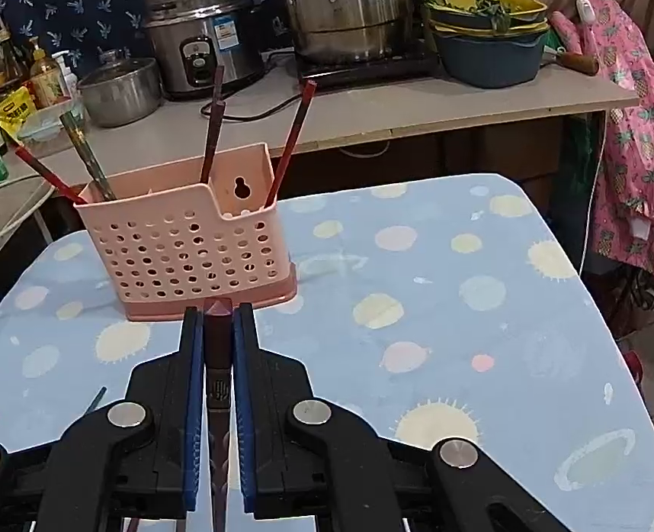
The camera sees the point at (x=14, y=301) at a depth of 51.2 cm.
The point at (x=49, y=26) is farther from the camera than the point at (x=216, y=253) by 61.2 cm.
The camera depth at the point at (x=190, y=366) is 9.2 cm.
The range from the camera to the point at (x=103, y=345) is 44.3 cm.
A straight line from the point at (x=103, y=345) to the point at (x=338, y=291) would be 24.6 cm long.
The estimated distance from the point at (x=190, y=366) to the point at (x=14, y=301) is 56.0 cm.
The depth of the point at (x=338, y=291) is 47.0 cm.
The z-distance from the camera to the point at (x=5, y=17) is 99.1 cm.
